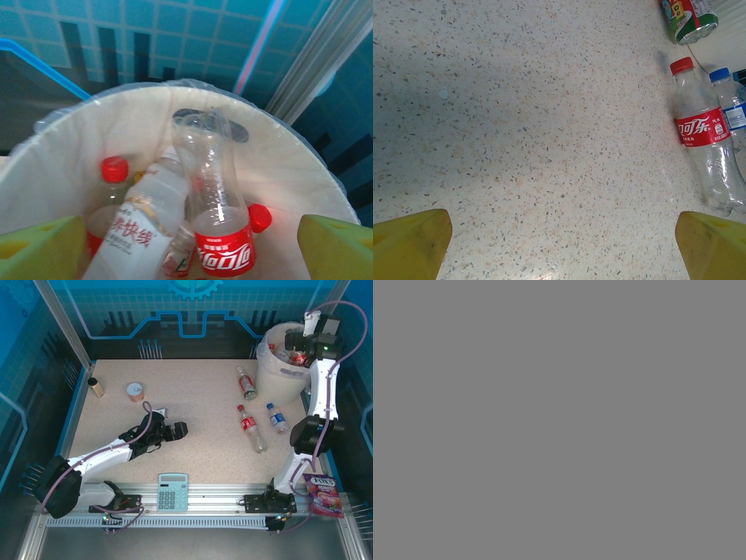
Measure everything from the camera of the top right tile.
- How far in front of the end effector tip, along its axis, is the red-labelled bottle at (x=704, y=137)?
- 0.222 meters from the fingertips.
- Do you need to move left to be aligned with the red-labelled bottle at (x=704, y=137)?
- no
